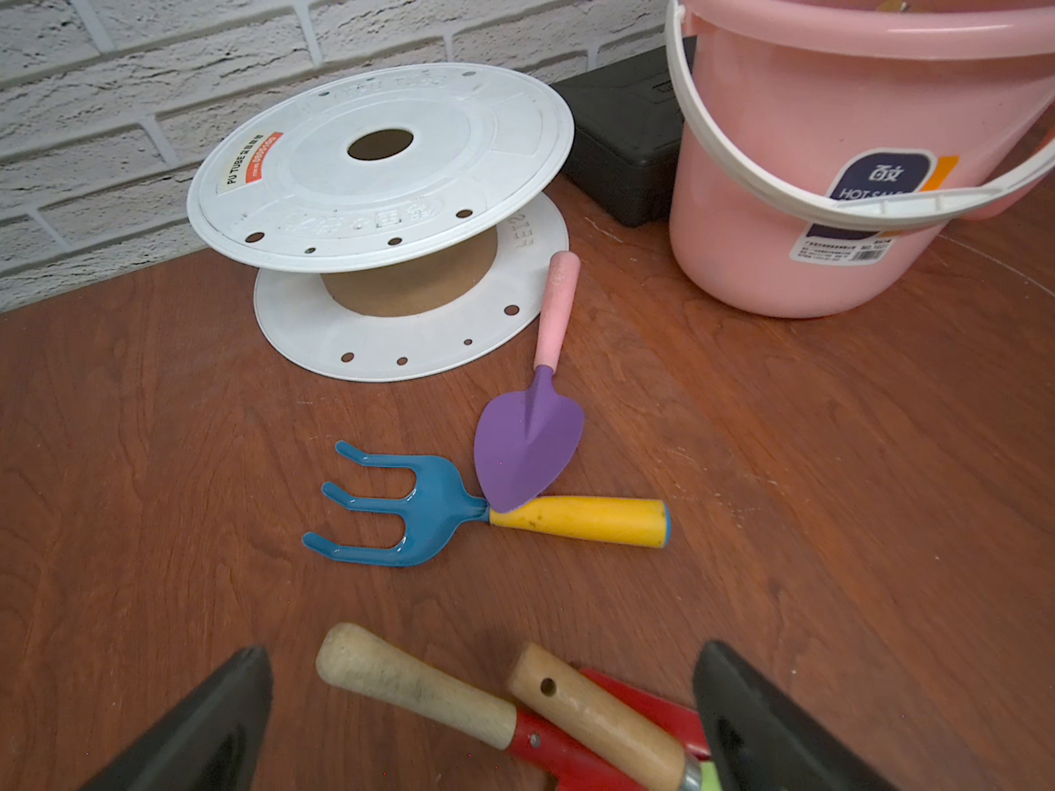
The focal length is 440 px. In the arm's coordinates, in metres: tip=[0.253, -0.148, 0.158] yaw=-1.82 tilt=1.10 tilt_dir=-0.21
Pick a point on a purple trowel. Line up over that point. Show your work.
Purple trowel: pixel (531, 421)
Where the gripper would land: (507, 707)
Offset right in the picture ≈ 0.021 m
Offset up in the picture ≈ 0.155 m
Picture right, in the arm's axes = (cos(yaw), sin(yaw)) = (cos(-1.82), sin(-1.82)) = (-0.247, -0.969)
Picture up, in the arm's axes = (-sin(yaw), cos(yaw)) = (0.969, -0.247)
Move = offset right × picture right + offset up × picture up = 0.021 × (-0.247, -0.969) + 0.155 × (0.969, -0.247) = (0.145, -0.059) m
Target = tip + move = (0.253, -0.148) + (0.145, -0.059) = (0.398, -0.207) m
Length of the move = √(0.145² + (-0.059)²) = 0.157 m
Lined up before the move (within 0.02 m)? 0.157 ≥ 0.02, so no
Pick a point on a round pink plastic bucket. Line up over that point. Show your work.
Round pink plastic bucket: pixel (852, 136)
Where the gripper would land: (507, 707)
Offset right in the picture ≈ 0.184 m
Offset up in the picture ≈ 0.217 m
Picture right, in the arm's axes = (cos(yaw), sin(yaw)) = (cos(-1.82), sin(-1.82)) = (-0.247, -0.969)
Picture up, in the arm's axes = (-sin(yaw), cos(yaw)) = (0.969, -0.247)
Move = offset right × picture right + offset up × picture up = 0.184 × (-0.247, -0.969) + 0.217 × (0.969, -0.247) = (0.165, -0.232) m
Target = tip + move = (0.253, -0.148) + (0.165, -0.232) = (0.418, -0.380) m
Length of the move = √(0.165² + (-0.232)²) = 0.285 m
Lined up before the move (within 0.02 m)? 0.285 ≥ 0.02, so no
